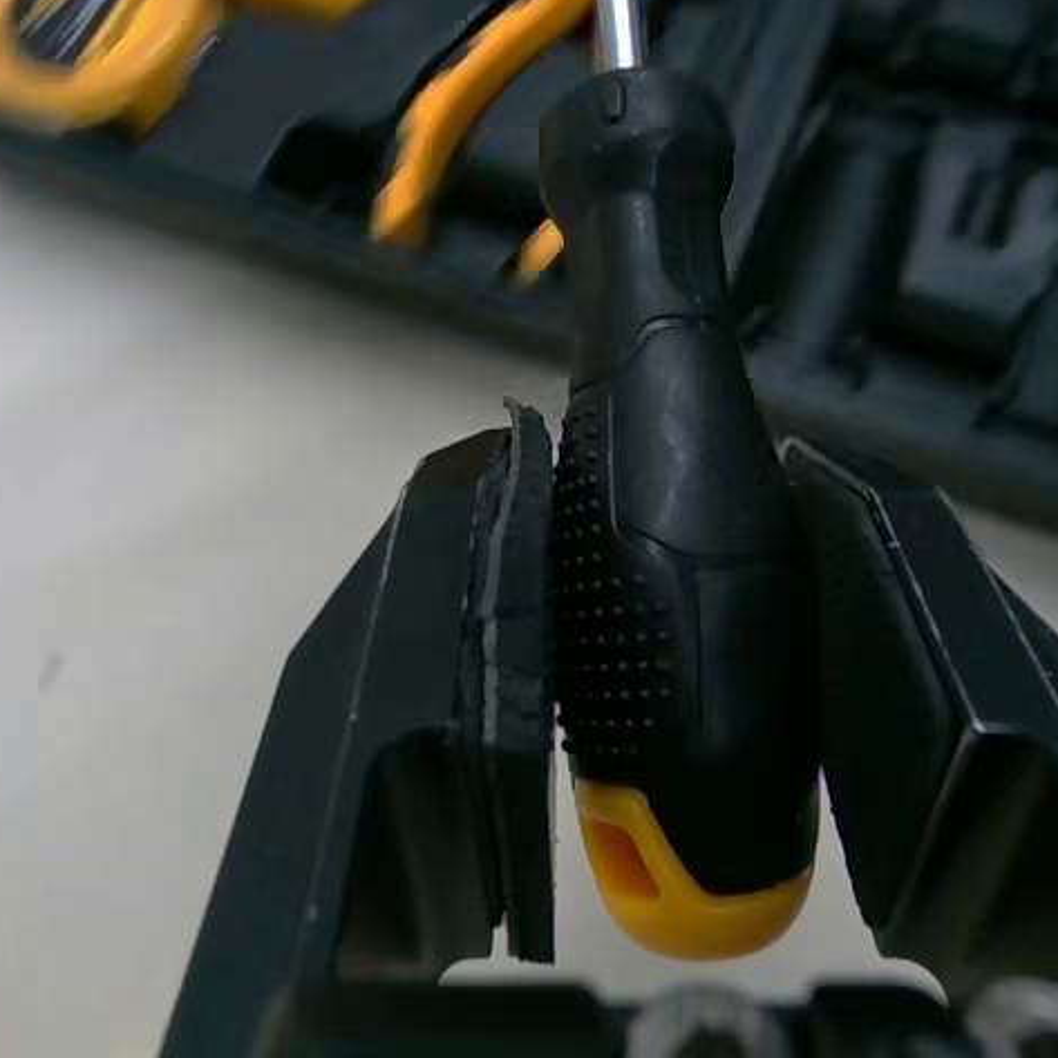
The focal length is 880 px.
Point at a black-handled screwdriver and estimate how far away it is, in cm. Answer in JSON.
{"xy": [667, 544], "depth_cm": 7.8}
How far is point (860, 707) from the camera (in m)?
0.070
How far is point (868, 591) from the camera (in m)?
0.069
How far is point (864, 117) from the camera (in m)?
0.208
